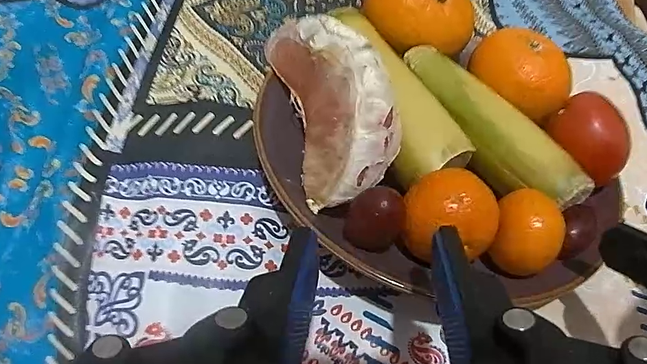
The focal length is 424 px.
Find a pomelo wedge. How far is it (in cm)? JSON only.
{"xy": [339, 115], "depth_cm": 15.9}
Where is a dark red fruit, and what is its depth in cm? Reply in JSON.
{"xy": [374, 218], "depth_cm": 14.5}
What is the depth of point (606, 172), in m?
0.189
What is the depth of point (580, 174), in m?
0.169
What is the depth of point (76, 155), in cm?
16.2
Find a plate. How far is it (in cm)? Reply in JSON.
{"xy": [272, 143], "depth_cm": 17.4}
